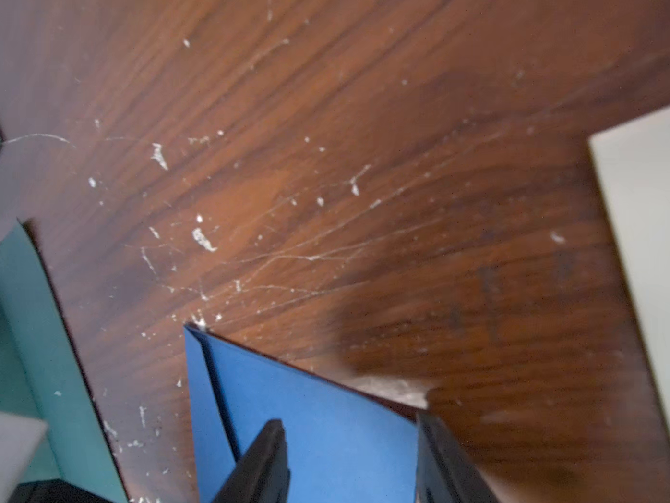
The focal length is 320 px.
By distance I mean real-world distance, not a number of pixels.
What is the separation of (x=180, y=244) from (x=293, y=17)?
0.097m

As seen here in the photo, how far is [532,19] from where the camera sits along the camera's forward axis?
0.073 metres

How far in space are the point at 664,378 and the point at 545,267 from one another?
1.23 inches

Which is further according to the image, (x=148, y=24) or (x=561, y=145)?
(x=148, y=24)

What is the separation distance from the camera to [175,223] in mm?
144

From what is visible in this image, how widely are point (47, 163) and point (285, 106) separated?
178 mm

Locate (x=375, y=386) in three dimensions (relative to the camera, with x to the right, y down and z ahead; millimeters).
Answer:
(14, 43, 110)

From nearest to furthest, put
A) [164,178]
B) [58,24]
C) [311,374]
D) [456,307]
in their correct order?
[456,307], [311,374], [164,178], [58,24]

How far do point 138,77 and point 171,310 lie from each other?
0.324 feet

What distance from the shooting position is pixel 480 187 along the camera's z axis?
0.085m

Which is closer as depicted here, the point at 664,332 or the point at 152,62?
the point at 664,332

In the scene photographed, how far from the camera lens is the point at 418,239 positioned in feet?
0.311

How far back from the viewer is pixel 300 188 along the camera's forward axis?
0.110m

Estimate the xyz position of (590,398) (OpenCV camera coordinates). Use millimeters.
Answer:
(65, 35, 82)

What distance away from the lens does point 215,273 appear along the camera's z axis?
0.136 metres

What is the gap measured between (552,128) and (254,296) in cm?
10.7

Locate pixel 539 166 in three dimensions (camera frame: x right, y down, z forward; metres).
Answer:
(0.049, -0.019, 0.077)

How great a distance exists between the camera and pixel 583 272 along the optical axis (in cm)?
7.8

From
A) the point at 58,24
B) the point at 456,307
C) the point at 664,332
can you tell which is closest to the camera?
the point at 664,332

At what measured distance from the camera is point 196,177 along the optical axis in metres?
0.132

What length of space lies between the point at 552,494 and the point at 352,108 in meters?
0.117

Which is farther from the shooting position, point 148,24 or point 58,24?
point 58,24

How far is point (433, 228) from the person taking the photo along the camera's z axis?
93 millimetres
